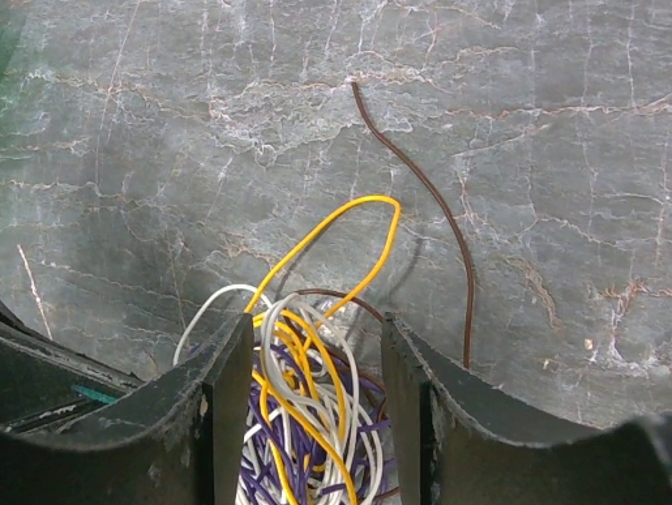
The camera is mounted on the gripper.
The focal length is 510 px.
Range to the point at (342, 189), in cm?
21.5

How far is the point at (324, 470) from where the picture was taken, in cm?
18.7

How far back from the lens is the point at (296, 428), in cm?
18.7

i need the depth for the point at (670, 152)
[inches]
7.1

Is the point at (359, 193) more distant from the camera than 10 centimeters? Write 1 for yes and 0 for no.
1

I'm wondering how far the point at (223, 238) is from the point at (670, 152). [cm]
17.6

